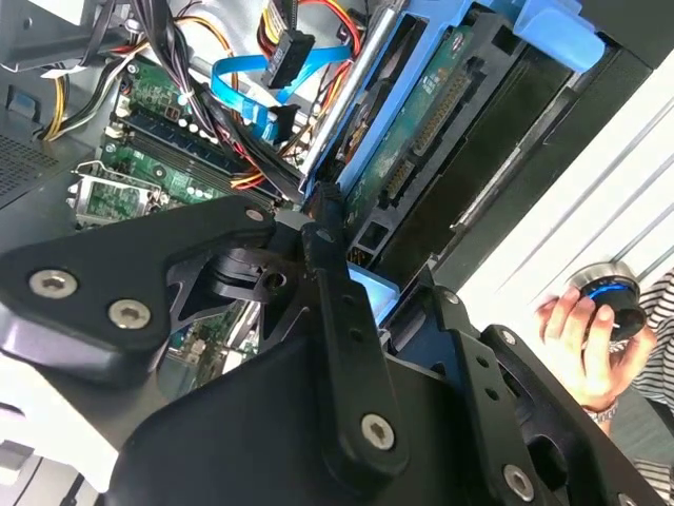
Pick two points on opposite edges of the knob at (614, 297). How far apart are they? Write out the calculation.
Real size ≈ 7.4 cm
Edge pixels: (590, 265), (639, 330)
Size in the image = sqrt((639 - 590)^2 + (330 - 265)^2) = 81 px
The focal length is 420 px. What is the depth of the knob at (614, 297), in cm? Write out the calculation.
Depth = focal length * real size / size in the image = 420 * 7.4 / 81 = 38.4 cm
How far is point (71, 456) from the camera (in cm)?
6.2
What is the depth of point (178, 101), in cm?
32.6
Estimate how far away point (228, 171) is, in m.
0.343
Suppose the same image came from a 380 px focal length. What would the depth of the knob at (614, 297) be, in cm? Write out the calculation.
Depth = focal length * real size / size in the image = 380 * 7.4 / 81 = 34.7 cm
